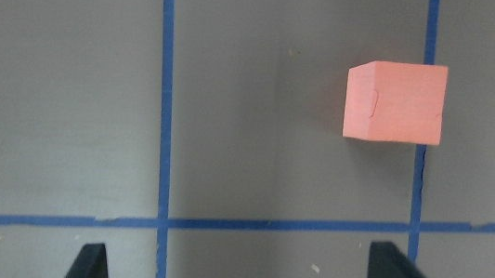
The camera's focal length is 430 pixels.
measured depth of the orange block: 343 millimetres
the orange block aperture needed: 78 millimetres
